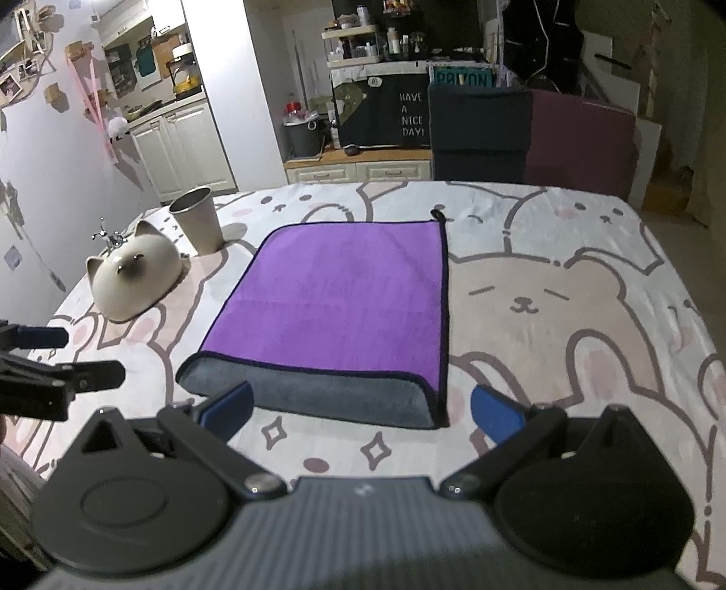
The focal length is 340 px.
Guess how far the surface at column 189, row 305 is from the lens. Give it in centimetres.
46.1
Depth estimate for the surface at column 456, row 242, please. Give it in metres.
0.478
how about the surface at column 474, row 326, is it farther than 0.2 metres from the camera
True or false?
true
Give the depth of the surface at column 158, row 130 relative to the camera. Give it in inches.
78.4
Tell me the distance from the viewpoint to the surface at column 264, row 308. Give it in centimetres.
42.7
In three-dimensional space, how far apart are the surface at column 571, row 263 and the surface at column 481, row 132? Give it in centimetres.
83.1
